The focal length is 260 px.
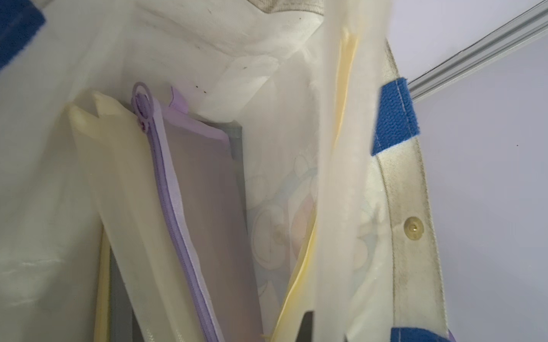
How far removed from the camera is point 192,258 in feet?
0.532

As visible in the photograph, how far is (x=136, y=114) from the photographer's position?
0.589ft

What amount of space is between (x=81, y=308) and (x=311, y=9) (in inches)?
9.51

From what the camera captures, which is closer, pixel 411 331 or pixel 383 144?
pixel 411 331

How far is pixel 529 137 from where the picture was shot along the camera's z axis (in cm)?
39.1

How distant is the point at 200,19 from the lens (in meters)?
0.156

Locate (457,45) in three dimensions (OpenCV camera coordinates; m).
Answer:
(0.341, -0.218, 0.438)

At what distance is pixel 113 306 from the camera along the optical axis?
205mm

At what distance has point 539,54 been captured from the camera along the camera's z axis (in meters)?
0.374

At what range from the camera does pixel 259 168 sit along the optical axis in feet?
0.938

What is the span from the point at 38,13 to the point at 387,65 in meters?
0.164

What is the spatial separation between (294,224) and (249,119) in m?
0.118

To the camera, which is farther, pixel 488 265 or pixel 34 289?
pixel 488 265

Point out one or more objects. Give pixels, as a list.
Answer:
- cream mesh pencil pouch [335,191]

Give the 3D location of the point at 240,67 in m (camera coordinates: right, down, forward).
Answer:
(-0.023, -0.072, 0.201)

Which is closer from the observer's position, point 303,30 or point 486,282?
point 303,30

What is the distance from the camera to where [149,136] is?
0.177 m

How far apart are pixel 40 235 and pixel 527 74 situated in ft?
2.110
